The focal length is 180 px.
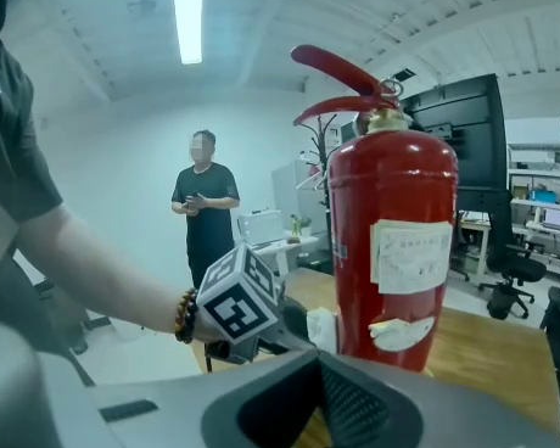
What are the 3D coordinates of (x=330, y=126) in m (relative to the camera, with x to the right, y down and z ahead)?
(0.677, -1.451, 2.513)

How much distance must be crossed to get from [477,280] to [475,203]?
64.94 inches

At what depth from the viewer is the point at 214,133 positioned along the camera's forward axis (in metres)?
2.250

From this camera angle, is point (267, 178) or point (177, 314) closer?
point (177, 314)

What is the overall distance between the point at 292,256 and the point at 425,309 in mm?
1883

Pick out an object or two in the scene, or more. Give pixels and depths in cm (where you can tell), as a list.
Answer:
- extinguisher [391, 251]: 12.0 cm
- person [205, 208]
- cloth [322, 329]: 22.2 cm

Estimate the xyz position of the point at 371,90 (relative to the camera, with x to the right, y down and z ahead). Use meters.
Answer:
(0.078, -0.130, 0.144)

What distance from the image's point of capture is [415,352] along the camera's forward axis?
12.3 centimetres

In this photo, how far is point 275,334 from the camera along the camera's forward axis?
0.197 meters

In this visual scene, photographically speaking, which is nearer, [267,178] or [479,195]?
[479,195]

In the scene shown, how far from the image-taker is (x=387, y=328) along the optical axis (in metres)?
0.124

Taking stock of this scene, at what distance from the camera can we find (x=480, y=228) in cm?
123.0

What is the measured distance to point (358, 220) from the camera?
0.138 m

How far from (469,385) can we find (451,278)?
223.3 cm

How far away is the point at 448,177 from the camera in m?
0.104

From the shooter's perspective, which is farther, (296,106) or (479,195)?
(296,106)

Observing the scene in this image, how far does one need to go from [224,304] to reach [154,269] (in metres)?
2.544

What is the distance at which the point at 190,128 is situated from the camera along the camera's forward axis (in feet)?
7.099
